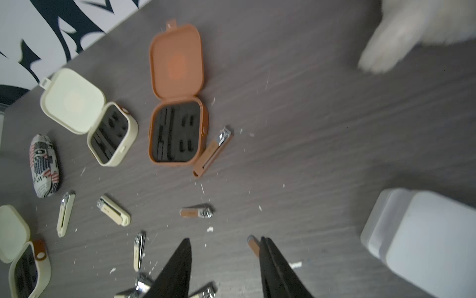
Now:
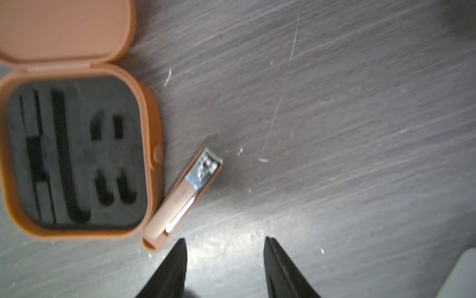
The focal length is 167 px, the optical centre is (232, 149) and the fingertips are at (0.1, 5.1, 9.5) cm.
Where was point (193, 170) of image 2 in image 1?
[218, 136]
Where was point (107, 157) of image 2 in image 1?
[185, 133]
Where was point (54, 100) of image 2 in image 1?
[172, 111]
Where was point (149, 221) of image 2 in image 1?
[197, 159]
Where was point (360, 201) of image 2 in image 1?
[305, 156]
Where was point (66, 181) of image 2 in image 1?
[169, 142]
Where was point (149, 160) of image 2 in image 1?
[201, 132]
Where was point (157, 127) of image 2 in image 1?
[206, 120]
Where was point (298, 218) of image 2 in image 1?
[268, 165]
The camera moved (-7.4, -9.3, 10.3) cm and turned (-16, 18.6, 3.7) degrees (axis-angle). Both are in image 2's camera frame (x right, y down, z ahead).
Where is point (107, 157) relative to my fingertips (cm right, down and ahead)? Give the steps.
Same point in image 1: (185, 133)
Lens distortion: small
Corrected for the turn = (185, 133) rotated by (16, -18.6, -3.7) degrees = (108, 82)
Parallax in y = 82 - 157 = -75 px
Pixels from centre = 82 - 149 = -67 px
Depth = (focal length * move down - pixels from centre * move ahead) / parallax = (167 * (-9.3) - (-67) * 10.3) / (-75) = (-1553.1 - (-690.1)) / (-75) = -863 / (-75) = 11.5 cm
Right of the camera = (x - centre x) * depth / focal length = (107 - 232) * 11.5 / 167 = -8.6 cm
Down from the camera = (y - centre y) * depth / focal length = (157 - 149) * 11.5 / 167 = 0.6 cm
From the fingertips = (right, down, depth) - fingertips = (-8.6, 0.6, 11.5) - (0.1, 5.1, 9.5) = (-8.7, -4.5, 2.0) cm
Between the fingers? no
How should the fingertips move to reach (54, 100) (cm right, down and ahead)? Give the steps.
Same point in image 1: (172, 111)
Lens distortion: small, but non-square pixels can throw off triangulation
Depth by eye ≈ 10.9 cm
Right of the camera ≈ -11.6 cm
Down from the camera ≈ -3.0 cm
From the fingertips = (right, down, depth) - fingertips = (-11.6, -3.0, 10.9) - (0.1, 5.1, 9.5) = (-11.7, -8.1, 1.4) cm
Between the fingers? no
